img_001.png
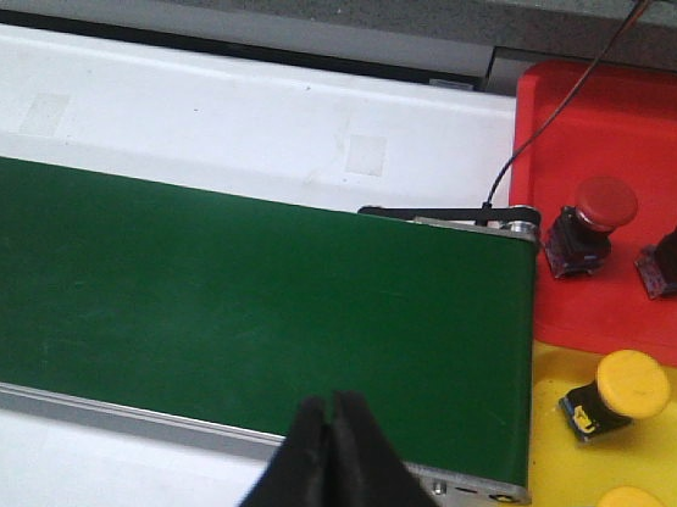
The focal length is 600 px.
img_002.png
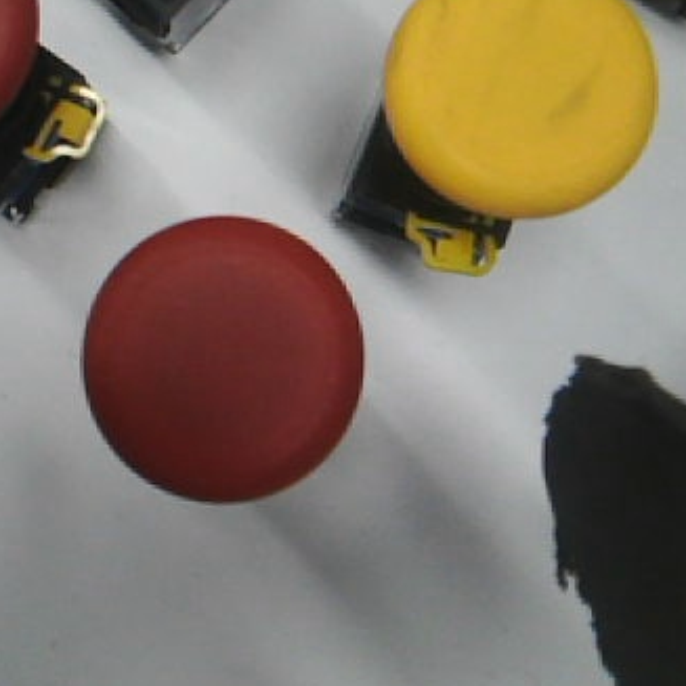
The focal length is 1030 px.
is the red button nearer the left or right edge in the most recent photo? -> left
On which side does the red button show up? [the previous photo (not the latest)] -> right
